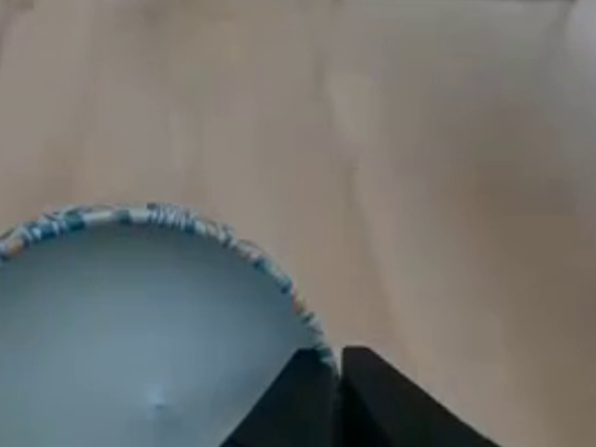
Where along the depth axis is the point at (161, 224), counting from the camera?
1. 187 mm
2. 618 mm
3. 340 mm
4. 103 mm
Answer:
4
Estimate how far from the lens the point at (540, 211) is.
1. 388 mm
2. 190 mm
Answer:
1
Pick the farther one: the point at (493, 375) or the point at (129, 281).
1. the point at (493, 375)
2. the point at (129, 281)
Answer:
1
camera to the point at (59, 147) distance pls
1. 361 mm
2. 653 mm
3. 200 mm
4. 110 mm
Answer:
1
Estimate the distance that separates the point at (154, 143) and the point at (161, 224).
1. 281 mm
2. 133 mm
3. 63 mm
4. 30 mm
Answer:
1
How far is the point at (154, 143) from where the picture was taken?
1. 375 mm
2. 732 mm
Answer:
1
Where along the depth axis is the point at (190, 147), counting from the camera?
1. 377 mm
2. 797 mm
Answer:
1
